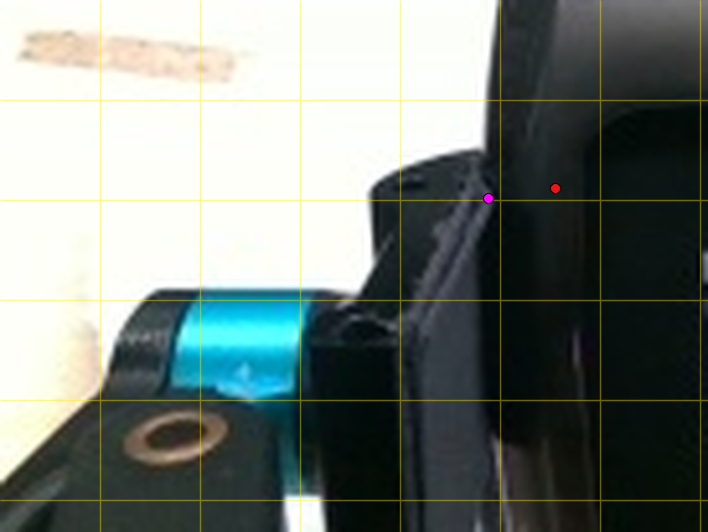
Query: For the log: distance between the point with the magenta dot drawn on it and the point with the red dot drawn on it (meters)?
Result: 0.007 metres.
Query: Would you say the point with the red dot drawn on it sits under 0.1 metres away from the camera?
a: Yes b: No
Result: a
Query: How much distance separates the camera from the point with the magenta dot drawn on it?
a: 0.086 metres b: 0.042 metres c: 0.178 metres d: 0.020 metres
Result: a
